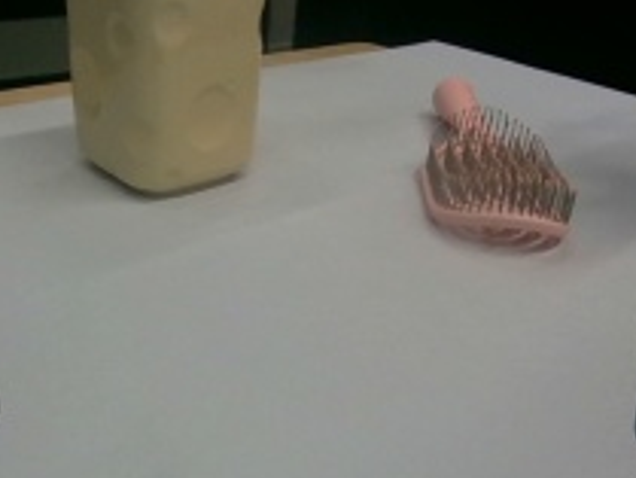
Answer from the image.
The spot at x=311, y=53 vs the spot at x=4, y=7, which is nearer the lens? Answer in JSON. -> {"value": "spot at x=311, y=53"}
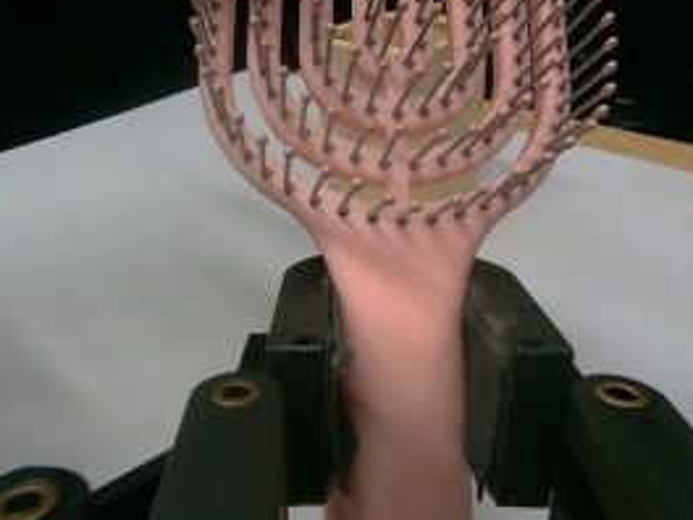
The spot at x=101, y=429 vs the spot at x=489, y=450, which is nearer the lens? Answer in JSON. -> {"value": "spot at x=489, y=450"}
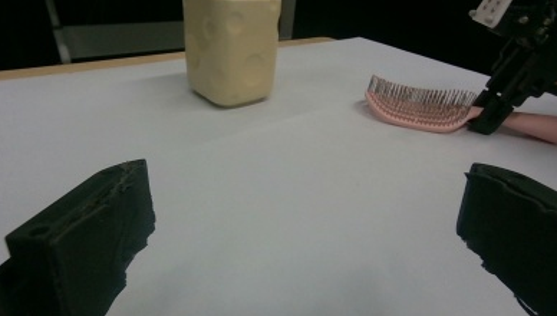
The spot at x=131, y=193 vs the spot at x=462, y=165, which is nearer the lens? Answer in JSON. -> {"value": "spot at x=131, y=193"}
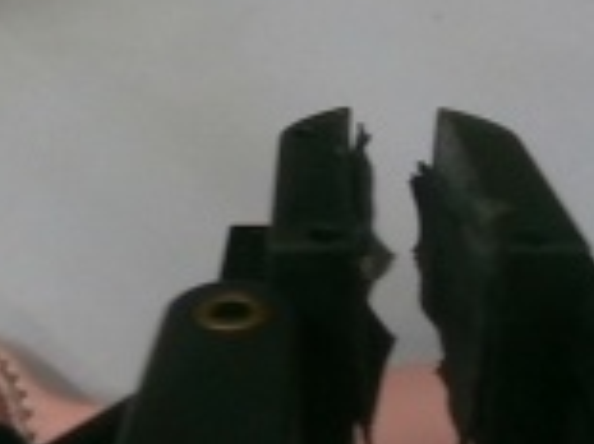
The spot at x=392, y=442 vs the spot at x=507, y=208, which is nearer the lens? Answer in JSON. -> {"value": "spot at x=507, y=208"}
